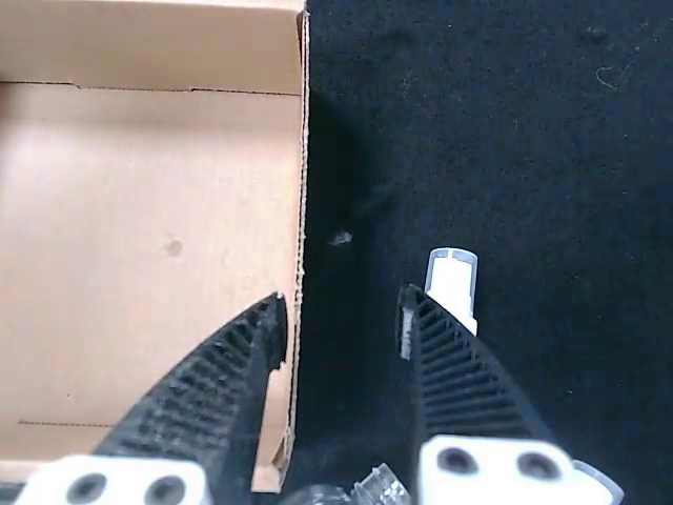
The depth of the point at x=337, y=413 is 6.8 in.
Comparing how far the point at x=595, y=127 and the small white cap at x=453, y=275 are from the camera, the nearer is the small white cap at x=453, y=275.
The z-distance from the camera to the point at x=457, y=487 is 2.9 in.
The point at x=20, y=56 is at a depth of 7.3 in.
